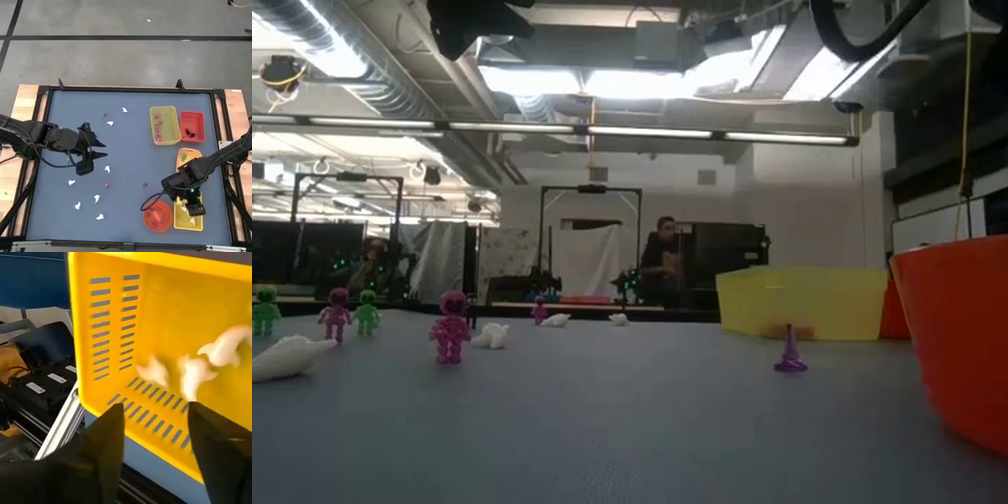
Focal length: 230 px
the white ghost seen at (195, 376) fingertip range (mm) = 59
